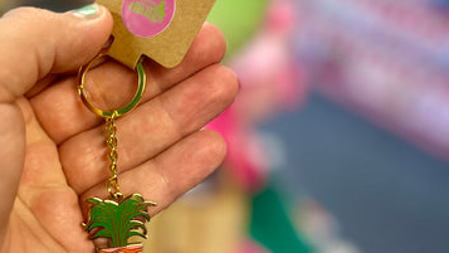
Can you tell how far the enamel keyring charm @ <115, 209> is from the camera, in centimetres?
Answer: About 33.7 cm.
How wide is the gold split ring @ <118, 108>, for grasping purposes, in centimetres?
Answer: About 2.4 cm.
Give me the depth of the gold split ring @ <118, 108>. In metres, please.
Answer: About 0.346 m.
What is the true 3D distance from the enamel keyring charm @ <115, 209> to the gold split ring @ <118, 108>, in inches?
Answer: About 1.5 in.
